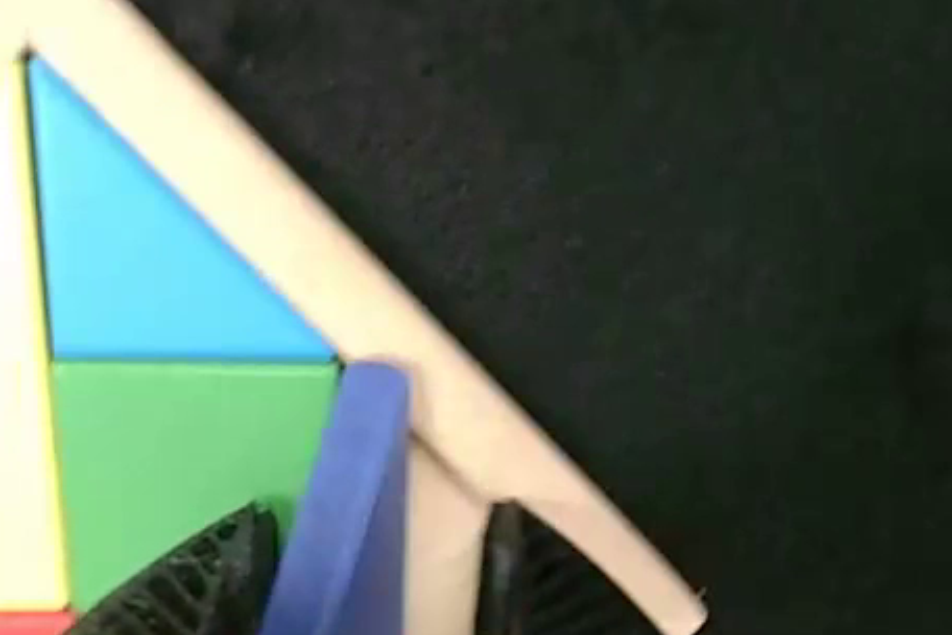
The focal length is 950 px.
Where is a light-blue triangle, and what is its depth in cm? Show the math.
Position in the image: (143, 283)
Endpoints: (50, 338), (186, 202)
Span in the image = √((186 - 50)² + (338 - 202)²) = 192 px
Physical span ≈ 2.4 cm
Depth = focal length · physical span / span in the image = 950 · 2.4 / 192 = 11.9 cm
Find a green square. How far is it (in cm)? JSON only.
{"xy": [168, 443], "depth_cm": 12.3}
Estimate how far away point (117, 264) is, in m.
0.12
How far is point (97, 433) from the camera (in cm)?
12.2
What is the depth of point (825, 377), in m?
0.13
